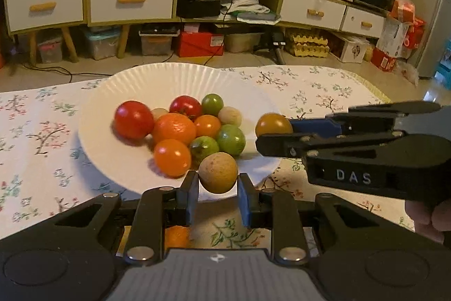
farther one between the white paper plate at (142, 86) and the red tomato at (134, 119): The white paper plate.
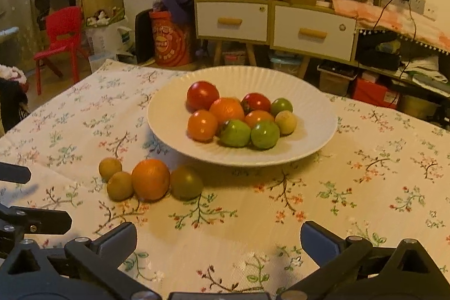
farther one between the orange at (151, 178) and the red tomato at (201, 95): The red tomato.
